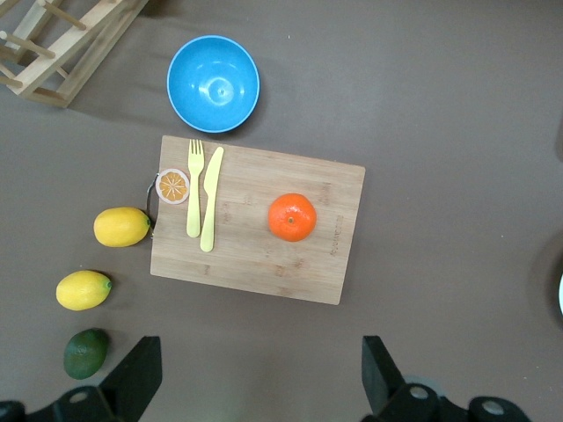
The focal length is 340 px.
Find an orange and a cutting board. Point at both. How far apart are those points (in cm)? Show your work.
Orange: pixel (292, 215), depth ~ 49.9 cm
Cutting board: pixel (249, 259), depth ~ 57.4 cm
Difference in the image plane ~ 10.2 cm
Depth difference = 57.4 - 49.9 = 7.5 cm
Distance = sqrt(difference in the image plane**2 + depth difference**2) = sqrt(10.2**2 + 7.5**2) = 12.7 cm
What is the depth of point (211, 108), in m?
0.53
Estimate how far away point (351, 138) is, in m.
0.55
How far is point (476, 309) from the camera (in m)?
0.59
